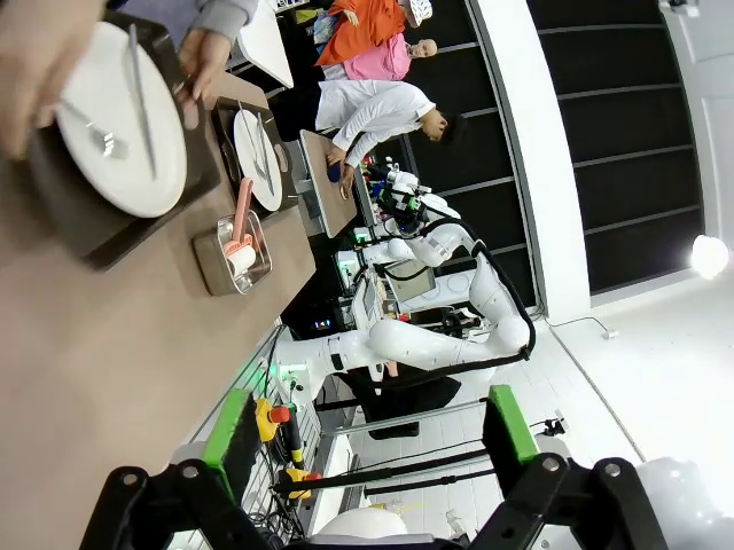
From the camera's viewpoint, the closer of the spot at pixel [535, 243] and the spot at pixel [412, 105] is the spot at pixel [412, 105].
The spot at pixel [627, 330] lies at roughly 13.1 feet from the camera.
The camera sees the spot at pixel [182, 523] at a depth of 0.3 feet.
